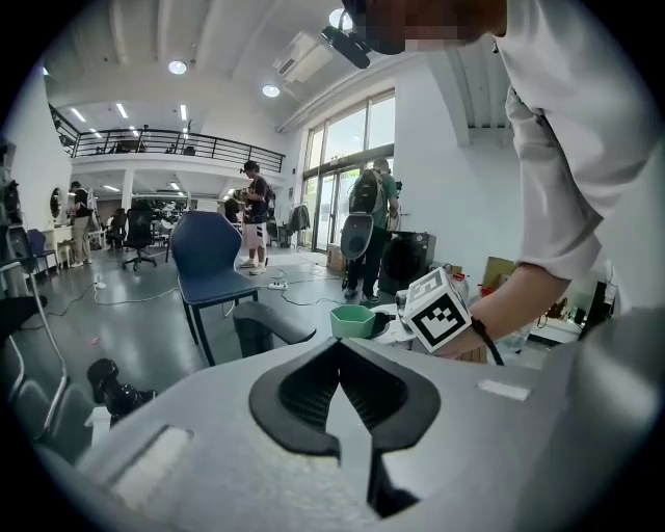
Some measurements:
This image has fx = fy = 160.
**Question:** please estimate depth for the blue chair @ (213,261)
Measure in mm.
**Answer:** Approx. 856 mm.

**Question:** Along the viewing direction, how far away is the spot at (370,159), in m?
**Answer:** Approx. 3.181 m.

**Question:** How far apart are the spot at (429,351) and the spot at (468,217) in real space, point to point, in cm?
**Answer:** Approx. 268.2 cm.

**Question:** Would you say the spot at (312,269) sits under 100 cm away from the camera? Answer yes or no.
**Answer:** No.

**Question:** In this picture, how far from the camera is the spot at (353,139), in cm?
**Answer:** Approx. 351.9 cm.

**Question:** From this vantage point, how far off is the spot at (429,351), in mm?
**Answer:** Approx. 175 mm.

